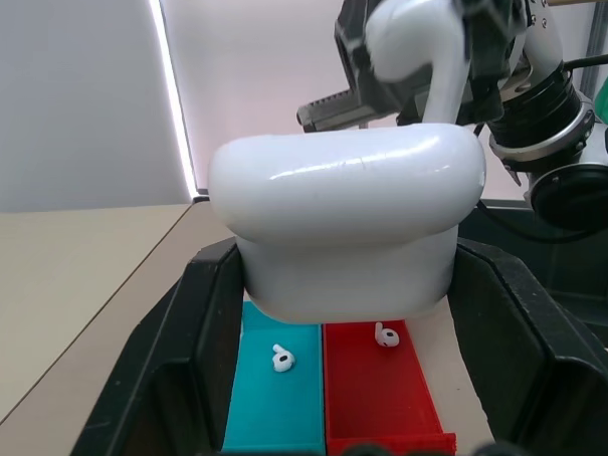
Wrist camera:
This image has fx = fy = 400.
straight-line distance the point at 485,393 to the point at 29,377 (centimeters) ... 40.7
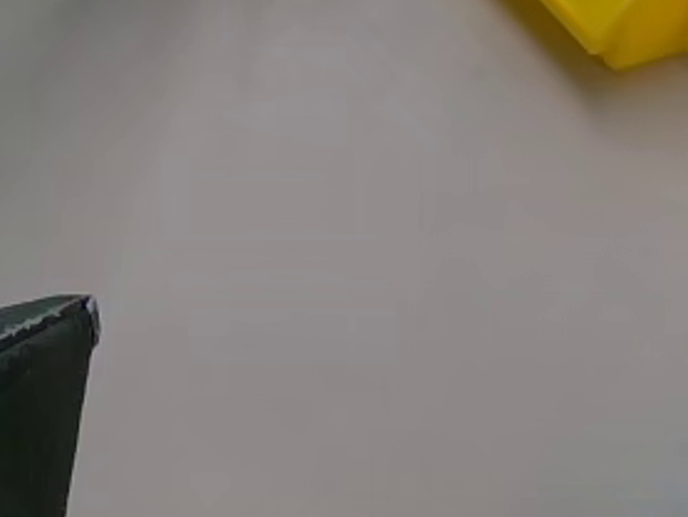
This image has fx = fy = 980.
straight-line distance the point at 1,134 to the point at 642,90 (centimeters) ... 23.0
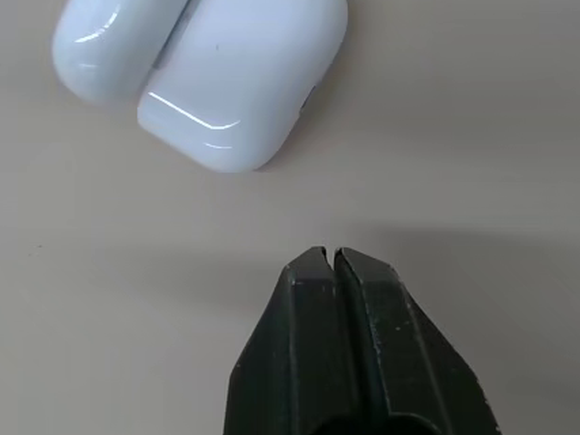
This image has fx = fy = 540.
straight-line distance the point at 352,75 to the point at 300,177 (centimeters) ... 2.5
